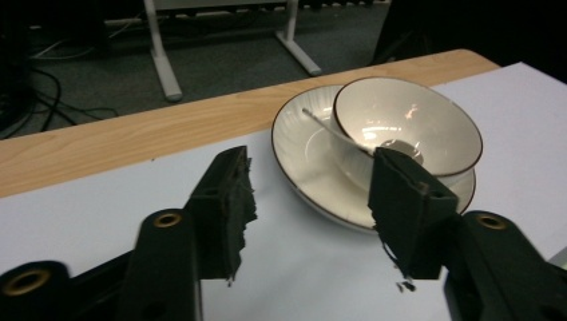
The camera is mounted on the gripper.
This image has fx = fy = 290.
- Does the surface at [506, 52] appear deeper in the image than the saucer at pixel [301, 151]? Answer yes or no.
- Yes.
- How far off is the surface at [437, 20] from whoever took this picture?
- 47.4 inches.
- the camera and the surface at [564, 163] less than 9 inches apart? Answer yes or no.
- No.
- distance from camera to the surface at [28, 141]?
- 11.3 inches.
